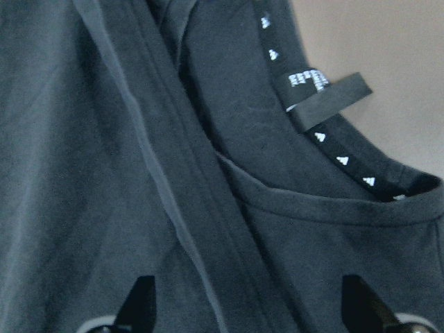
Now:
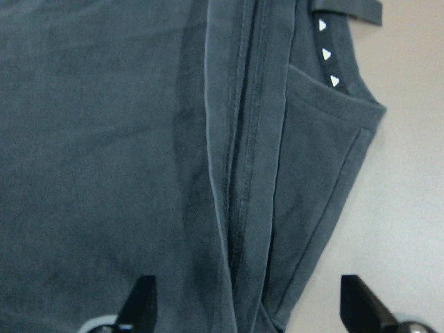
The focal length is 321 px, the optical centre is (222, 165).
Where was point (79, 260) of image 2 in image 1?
out of view
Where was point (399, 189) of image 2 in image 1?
out of view
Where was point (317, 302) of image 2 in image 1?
out of view
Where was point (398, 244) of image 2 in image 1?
out of view
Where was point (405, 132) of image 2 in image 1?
out of view
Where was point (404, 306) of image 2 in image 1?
out of view
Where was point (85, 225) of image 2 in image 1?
out of view
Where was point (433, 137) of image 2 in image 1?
out of view
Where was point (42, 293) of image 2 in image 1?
out of view
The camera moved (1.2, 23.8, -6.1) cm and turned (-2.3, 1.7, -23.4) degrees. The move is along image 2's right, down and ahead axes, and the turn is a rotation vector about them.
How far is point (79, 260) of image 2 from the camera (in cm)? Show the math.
Match in image 1: out of view, so can't triangulate
Depth by eye ≈ 22.4 cm
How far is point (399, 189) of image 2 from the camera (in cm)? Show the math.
Match in image 1: out of view, so can't triangulate
Depth by eye ≈ 20.8 cm
